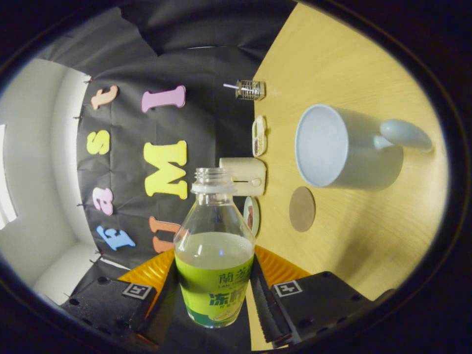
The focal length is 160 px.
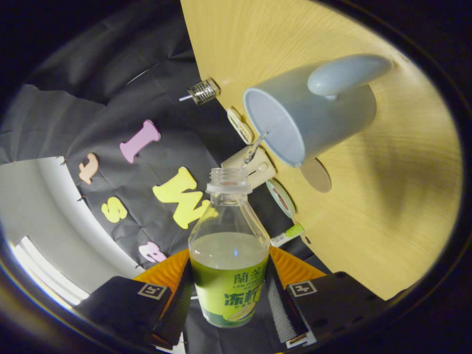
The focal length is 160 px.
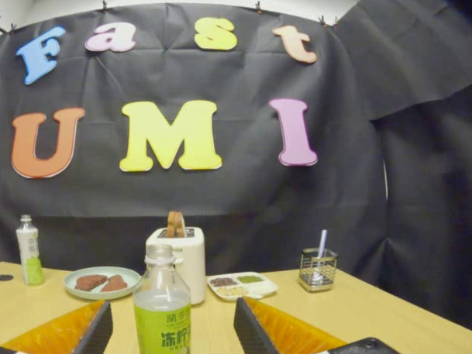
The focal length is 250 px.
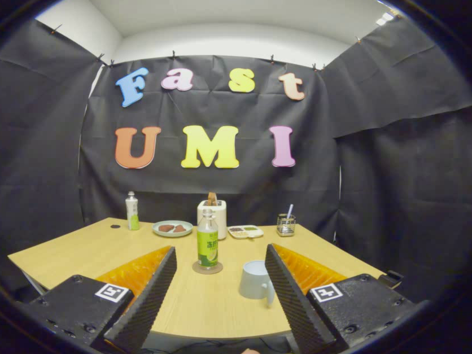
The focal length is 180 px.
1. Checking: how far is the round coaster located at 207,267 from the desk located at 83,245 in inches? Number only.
18.2
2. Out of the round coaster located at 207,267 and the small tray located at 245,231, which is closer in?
round coaster
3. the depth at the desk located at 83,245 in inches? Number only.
16.7
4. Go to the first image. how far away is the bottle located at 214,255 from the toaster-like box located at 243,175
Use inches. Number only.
17.0
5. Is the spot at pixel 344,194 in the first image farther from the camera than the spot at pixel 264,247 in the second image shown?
yes
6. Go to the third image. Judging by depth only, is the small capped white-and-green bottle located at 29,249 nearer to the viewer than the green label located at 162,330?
no
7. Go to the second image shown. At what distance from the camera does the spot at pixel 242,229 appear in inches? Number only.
3.8
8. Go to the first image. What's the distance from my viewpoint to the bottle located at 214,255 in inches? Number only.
3.4
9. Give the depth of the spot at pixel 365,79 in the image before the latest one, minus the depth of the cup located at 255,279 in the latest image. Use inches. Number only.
26.3
